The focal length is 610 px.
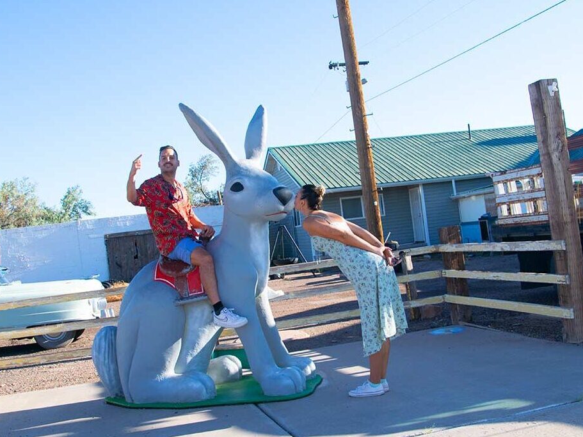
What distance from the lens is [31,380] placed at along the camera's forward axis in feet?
23.2

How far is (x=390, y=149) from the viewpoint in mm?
24964

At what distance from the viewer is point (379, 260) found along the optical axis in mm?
4770

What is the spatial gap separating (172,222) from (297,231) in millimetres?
18496

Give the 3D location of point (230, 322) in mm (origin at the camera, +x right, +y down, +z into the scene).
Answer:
(-472, 805, 4720)

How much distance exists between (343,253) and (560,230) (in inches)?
113

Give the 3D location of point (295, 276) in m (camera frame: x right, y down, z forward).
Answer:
(0.15, 2.00, 21.17)

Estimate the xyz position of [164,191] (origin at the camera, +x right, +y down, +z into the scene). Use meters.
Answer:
(-1.05, -0.22, 4.99)

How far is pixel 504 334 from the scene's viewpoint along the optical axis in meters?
6.87

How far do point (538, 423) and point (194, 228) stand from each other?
3043mm

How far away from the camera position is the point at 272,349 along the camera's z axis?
16.9 feet

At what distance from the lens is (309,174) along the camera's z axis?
870 inches

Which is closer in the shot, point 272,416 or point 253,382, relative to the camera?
point 272,416

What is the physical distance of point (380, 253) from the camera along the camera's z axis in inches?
189

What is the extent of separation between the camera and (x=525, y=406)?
413cm

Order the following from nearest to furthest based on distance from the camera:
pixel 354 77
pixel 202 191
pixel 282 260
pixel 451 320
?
1. pixel 451 320
2. pixel 354 77
3. pixel 282 260
4. pixel 202 191

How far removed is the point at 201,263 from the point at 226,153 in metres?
0.95

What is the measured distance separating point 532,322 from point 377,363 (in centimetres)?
364

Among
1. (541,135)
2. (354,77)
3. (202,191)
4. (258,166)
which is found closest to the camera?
(258,166)

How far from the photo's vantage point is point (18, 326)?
9.18 m

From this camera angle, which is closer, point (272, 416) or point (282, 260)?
point (272, 416)

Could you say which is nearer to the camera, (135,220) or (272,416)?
(272,416)

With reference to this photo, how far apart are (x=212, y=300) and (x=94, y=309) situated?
5623 mm
